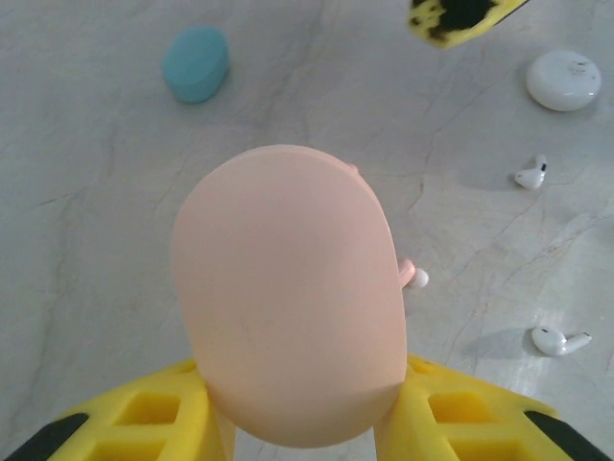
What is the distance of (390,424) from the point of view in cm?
7.1

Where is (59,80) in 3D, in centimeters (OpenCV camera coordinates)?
(-19.2, -12.0, 29.6)

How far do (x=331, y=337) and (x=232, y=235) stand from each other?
0.080 feet

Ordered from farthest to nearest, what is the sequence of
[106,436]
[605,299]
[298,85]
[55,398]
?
[298,85]
[605,299]
[55,398]
[106,436]

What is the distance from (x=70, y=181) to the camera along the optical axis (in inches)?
10.29

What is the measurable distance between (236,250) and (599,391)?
246 mm

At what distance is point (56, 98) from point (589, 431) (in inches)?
16.33

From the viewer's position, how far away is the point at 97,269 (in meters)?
0.237

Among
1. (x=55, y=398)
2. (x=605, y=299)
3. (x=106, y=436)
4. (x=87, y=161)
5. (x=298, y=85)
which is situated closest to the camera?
(x=106, y=436)

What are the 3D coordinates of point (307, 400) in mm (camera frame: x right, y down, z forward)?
(1, 30, 67)

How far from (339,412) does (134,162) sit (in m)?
0.248

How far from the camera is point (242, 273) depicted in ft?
0.212

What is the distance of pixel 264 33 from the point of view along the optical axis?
0.315 meters

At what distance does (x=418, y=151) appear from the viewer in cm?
27.0

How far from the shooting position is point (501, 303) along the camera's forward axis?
0.750ft

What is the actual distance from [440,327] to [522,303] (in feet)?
0.177

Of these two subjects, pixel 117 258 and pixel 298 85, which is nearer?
pixel 117 258

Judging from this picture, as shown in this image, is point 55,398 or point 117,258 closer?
point 55,398

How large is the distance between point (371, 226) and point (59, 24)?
379 mm

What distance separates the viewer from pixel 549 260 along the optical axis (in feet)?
0.784

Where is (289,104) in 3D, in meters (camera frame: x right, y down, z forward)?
(-0.009, -0.097, 0.286)

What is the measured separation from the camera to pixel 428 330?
0.223m

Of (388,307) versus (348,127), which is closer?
(388,307)
